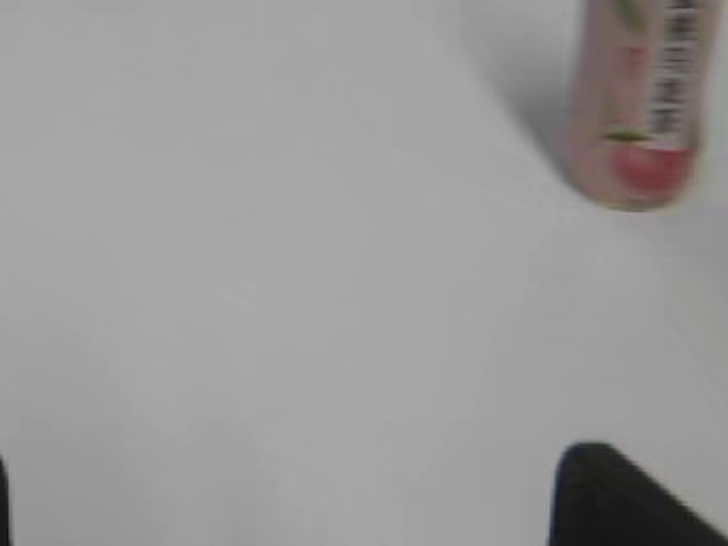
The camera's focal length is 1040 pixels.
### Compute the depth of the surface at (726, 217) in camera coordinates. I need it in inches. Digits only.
20.8

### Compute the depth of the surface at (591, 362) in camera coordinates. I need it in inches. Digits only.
18.3

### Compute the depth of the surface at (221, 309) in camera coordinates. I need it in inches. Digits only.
18.7

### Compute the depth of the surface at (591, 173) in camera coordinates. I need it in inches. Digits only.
20.7

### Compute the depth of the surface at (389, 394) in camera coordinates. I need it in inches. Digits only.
17.6

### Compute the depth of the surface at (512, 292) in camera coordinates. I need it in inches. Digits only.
19.3

